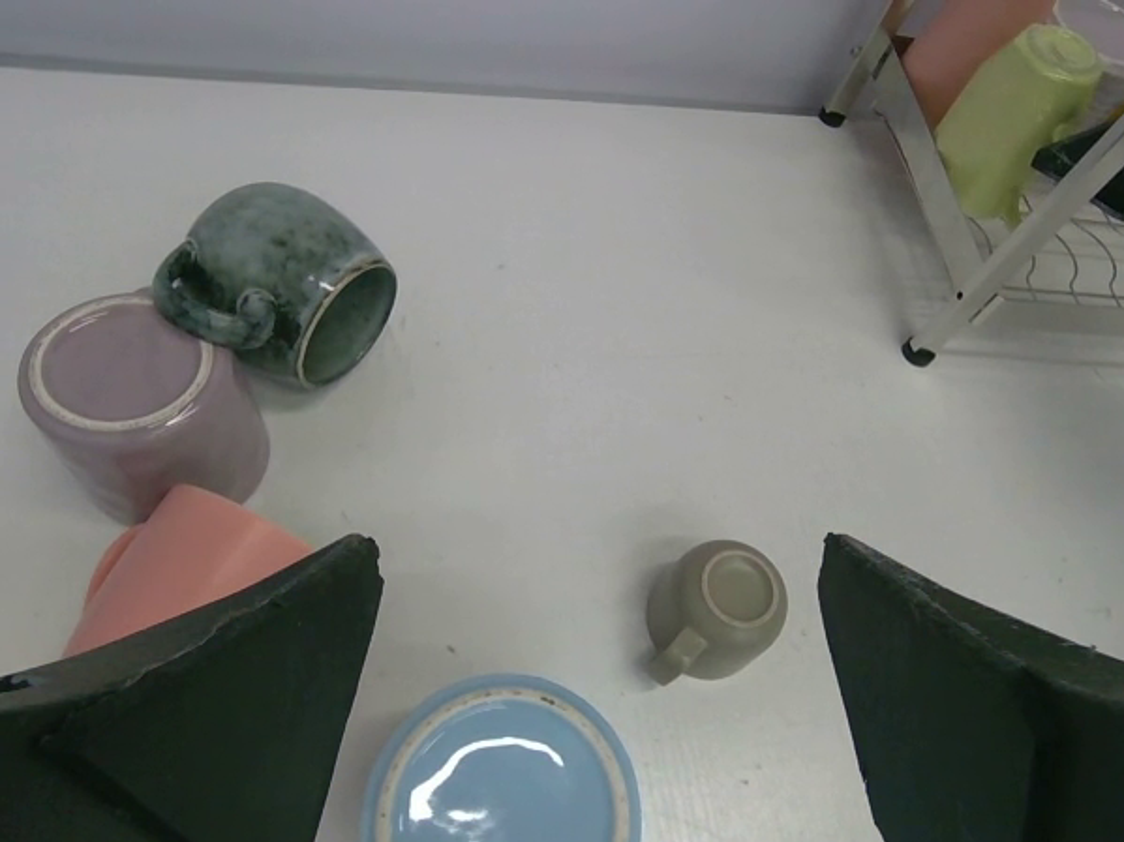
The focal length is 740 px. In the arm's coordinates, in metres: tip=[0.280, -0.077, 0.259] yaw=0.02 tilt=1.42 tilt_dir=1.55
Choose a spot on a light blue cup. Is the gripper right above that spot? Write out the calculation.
Light blue cup: at (501, 792)
Spot straight below the gripper: (513, 709)
Gap right in the picture ~ -0.003 m
Gap up in the picture ~ -0.029 m
Picture right, in the arm's axes = (cos(yaw), sin(yaw)) = (cos(0.02), sin(0.02)) = (1.000, 0.020)
Picture up, in the arm's axes = (-sin(yaw), cos(yaw)) = (-0.020, 1.000)
Move = gap right * picture right + gap up * picture up = -0.003 * (1.000, 0.020) + (-0.029) * (-0.020, 1.000) = (-0.002, -0.029) m
Target = tip + move = (0.280, -0.077) + (-0.002, -0.029) = (0.278, -0.106) m
Length of the move = sqrt((-0.002)**2 + (-0.029)**2) = 0.029 m
Lined up (within 0.02 m)? 0.029 >= 0.02, so no
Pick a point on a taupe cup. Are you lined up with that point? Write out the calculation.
Taupe cup: at (719, 604)
Spot straight below the gripper: (513, 709)
Gap right in the picture ~ 0.099 m
Gap up in the picture ~ 0.061 m
Picture right, in the arm's axes = (cos(yaw), sin(yaw)) = (cos(0.02), sin(0.02)) = (1.000, 0.020)
Picture up, in the arm's axes = (-sin(yaw), cos(yaw)) = (-0.020, 1.000)
Move = gap right * picture right + gap up * picture up = 0.099 * (1.000, 0.020) + 0.061 * (-0.020, 1.000) = (0.098, 0.063) m
Target = tip + move = (0.280, -0.077) + (0.098, 0.063) = (0.378, -0.014) m
Length of the move = sqrt(0.098**2 + 0.063**2) = 0.117 m
Lined up (within 0.02 m)? 0.117 >= 0.02, so no
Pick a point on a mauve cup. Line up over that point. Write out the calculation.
Mauve cup: at (147, 411)
Spot straight below the gripper: (513, 709)
Gap right in the picture ~ -0.162 m
Gap up in the picture ~ 0.111 m
Picture right, in the arm's axes = (cos(yaw), sin(yaw)) = (cos(0.02), sin(0.02)) = (1.000, 0.020)
Picture up, in the arm's axes = (-sin(yaw), cos(yaw)) = (-0.020, 1.000)
Move = gap right * picture right + gap up * picture up = -0.162 * (1.000, 0.020) + 0.111 * (-0.020, 1.000) = (-0.164, 0.108) m
Target = tip + move = (0.280, -0.077) + (-0.164, 0.108) = (0.116, 0.031) m
Length of the move = sqrt((-0.164)**2 + 0.108**2) = 0.196 m
Lined up to begin with (within 0.02 m)? 0.196 >= 0.02, so no
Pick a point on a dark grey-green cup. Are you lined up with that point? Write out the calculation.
Dark grey-green cup: at (273, 280)
Spot straight below the gripper: (513, 709)
Gap right in the picture ~ -0.128 m
Gap up in the picture ~ 0.187 m
Picture right, in the arm's axes = (cos(yaw), sin(yaw)) = (cos(0.02), sin(0.02)) = (1.000, 0.020)
Picture up, in the arm's axes = (-sin(yaw), cos(yaw)) = (-0.020, 1.000)
Move = gap right * picture right + gap up * picture up = -0.128 * (1.000, 0.020) + 0.187 * (-0.020, 1.000) = (-0.132, 0.184) m
Target = tip + move = (0.280, -0.077) + (-0.132, 0.184) = (0.148, 0.107) m
Length of the move = sqrt((-0.132)**2 + 0.184**2) = 0.226 m
Lined up (within 0.02 m)? 0.226 >= 0.02, so no
